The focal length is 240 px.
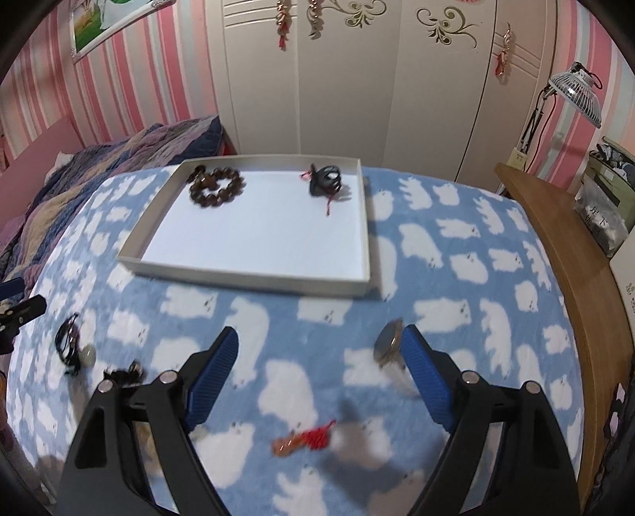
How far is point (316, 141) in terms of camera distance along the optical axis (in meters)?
1.054

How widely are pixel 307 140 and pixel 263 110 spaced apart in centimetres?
25.7

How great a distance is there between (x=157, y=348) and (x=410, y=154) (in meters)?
1.201

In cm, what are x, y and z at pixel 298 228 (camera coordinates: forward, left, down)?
(32.8, 2.6, -4.4)

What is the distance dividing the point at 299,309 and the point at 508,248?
0.343m

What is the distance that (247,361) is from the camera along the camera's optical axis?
22.2 centimetres

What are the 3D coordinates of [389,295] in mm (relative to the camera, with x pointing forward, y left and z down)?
(270, -82, 39)

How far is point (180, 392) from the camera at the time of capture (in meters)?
0.066

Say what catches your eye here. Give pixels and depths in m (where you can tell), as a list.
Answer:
- red knotted charm [305,440]: 0.173 m
- lamp [575,91]
- wooden desk [575,270]
- watch [391,345]: 0.201 m
- brown bead bracelet [216,186]
- white tray [254,274]: 0.242 m

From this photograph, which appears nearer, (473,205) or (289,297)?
(289,297)

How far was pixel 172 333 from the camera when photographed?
0.233 meters

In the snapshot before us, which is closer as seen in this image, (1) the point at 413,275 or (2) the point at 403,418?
(2) the point at 403,418

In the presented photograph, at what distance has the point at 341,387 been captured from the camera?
20.9 centimetres

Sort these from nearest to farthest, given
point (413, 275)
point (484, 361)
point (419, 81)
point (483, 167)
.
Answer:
point (484, 361) → point (413, 275) → point (419, 81) → point (483, 167)

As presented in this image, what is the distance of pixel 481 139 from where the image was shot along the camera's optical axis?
0.872 metres

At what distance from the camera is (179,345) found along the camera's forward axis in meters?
0.226

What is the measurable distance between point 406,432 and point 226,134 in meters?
1.296

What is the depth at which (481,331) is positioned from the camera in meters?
0.235
